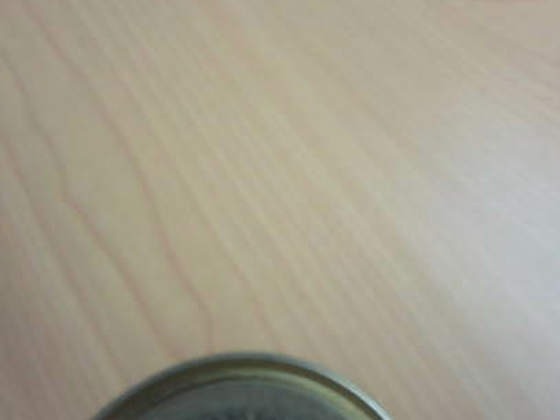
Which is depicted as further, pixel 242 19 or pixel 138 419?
pixel 242 19

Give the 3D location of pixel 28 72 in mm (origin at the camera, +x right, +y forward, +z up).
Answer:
(-101, 260, 55)

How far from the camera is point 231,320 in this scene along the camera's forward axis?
0.638ft

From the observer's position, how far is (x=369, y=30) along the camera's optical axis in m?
0.254

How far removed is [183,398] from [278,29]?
0.202 m

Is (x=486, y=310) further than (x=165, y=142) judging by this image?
No

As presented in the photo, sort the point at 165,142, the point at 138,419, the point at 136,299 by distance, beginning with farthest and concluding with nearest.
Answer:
the point at 165,142, the point at 136,299, the point at 138,419

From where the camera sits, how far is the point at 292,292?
197mm

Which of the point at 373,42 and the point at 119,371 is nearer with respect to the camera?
the point at 119,371

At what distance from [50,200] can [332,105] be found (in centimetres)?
10.7

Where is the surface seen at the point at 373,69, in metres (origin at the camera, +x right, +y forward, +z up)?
(0.036, 0.243, 0.055)

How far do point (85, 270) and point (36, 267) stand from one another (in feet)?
0.055

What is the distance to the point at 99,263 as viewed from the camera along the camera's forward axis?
0.210 m

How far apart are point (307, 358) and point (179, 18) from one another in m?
0.159

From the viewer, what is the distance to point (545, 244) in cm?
19.6

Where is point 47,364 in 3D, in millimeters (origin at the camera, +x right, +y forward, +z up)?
(-70, 194, -47)

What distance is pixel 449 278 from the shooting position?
0.636 ft

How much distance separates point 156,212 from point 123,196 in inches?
0.57

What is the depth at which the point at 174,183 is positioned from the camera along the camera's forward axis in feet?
0.736

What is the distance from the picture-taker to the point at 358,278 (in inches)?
7.76

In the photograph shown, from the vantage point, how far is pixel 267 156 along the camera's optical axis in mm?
226

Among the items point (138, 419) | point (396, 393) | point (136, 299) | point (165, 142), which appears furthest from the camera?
point (165, 142)

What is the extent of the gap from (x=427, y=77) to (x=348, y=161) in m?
0.049
